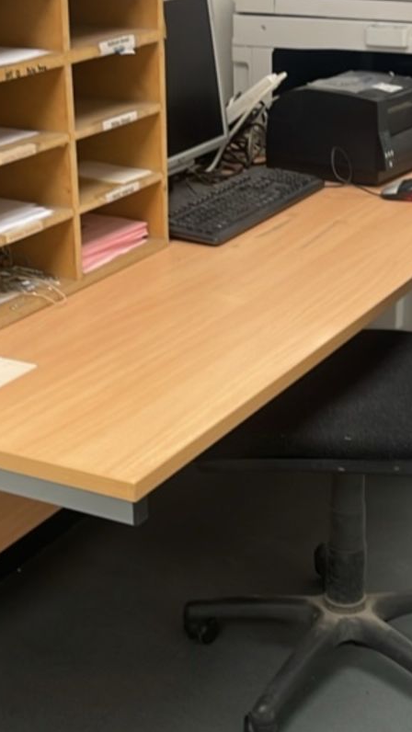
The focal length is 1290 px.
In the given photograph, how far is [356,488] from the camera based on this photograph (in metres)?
2.23

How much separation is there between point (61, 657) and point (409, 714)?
64 cm

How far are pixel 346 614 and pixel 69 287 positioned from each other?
78cm

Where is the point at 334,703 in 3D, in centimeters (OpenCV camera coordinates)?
(22, 59, 222)

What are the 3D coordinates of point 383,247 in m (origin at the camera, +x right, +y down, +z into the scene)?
(0.31, -0.20, 2.25)

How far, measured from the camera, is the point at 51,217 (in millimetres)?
1937

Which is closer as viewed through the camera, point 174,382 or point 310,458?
point 174,382

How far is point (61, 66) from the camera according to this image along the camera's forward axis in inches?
74.9

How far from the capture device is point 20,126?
1.99 m

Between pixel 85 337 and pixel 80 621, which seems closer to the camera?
pixel 85 337

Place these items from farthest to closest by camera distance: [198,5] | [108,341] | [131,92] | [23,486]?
[198,5]
[131,92]
[108,341]
[23,486]

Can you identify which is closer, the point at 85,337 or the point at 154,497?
the point at 85,337

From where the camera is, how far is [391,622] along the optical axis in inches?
96.0

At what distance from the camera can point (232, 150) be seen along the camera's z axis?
286 cm

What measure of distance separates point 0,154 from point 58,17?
8.9 inches

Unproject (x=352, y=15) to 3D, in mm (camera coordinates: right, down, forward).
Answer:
(312, -743, 2800)

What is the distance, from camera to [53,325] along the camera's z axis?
6.24 ft

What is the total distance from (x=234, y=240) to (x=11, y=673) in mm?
877

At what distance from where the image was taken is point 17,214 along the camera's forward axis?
192 cm

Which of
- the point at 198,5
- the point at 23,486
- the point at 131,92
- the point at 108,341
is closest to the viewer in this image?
the point at 23,486

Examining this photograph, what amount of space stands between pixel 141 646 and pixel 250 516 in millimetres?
581

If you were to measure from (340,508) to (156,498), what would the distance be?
2.56 feet

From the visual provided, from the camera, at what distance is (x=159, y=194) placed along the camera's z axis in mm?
2252
